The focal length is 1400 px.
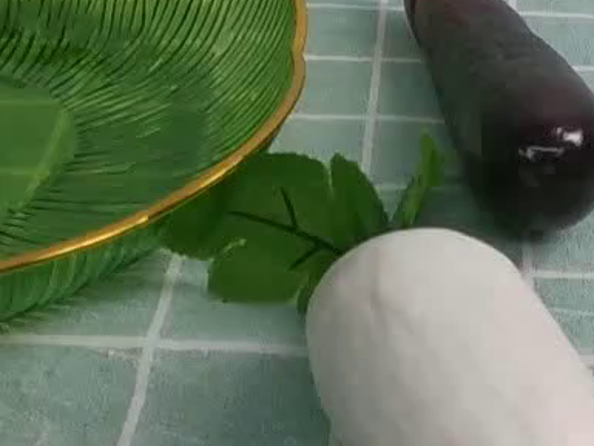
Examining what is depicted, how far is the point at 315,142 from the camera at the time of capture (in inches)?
17.74

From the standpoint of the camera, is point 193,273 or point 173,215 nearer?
point 173,215

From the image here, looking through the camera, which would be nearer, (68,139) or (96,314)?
(96,314)

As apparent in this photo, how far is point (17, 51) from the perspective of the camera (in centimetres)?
50.1

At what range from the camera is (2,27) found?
0.514 metres

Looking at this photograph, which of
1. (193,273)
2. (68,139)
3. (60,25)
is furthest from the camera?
(60,25)

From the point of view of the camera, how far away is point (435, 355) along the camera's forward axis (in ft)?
0.929

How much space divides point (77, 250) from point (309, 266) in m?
0.072

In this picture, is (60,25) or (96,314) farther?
(60,25)

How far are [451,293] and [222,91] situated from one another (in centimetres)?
18.0

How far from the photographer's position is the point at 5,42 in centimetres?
50.8

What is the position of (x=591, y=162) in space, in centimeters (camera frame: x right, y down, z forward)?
(8.1, -1.7, 38.0)

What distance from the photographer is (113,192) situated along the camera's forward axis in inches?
16.77

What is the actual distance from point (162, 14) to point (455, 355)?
252 mm

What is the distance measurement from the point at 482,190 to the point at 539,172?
0.024 meters

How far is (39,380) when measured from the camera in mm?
359

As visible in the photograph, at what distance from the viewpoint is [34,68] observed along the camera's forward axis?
49.1 cm

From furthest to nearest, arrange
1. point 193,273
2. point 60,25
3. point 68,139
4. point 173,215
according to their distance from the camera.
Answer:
point 60,25, point 68,139, point 193,273, point 173,215

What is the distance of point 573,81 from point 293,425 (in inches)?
5.30

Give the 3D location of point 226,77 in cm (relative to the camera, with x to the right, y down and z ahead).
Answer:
(-2.3, -4.8, 46.3)

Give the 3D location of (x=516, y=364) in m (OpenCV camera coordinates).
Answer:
(0.044, 0.029, 0.280)

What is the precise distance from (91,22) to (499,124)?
7.24 inches

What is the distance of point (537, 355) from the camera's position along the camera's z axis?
0.283 meters
